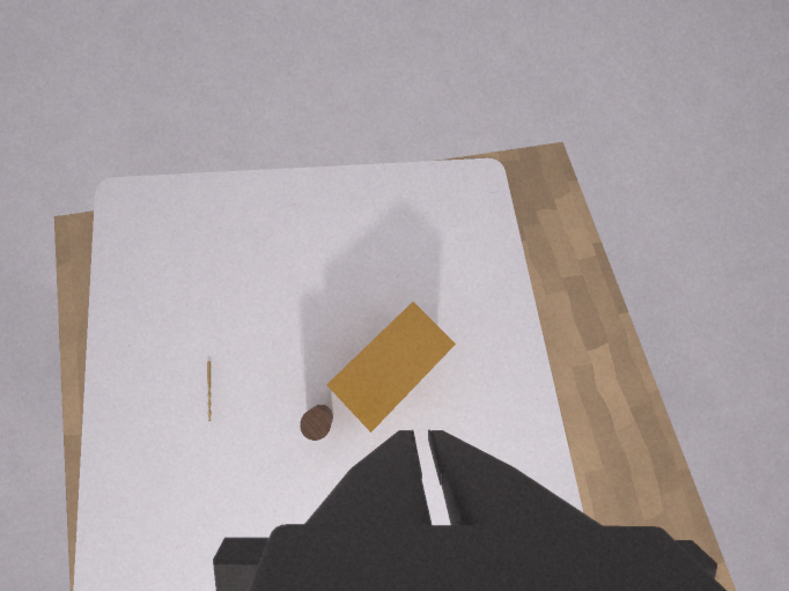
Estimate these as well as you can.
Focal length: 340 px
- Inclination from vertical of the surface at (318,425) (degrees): 90°
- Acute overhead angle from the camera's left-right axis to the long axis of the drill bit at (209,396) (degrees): 83°
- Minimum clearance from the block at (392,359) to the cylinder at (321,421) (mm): 13 mm
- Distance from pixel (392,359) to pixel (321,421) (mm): 71 mm
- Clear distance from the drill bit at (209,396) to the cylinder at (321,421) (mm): 83 mm
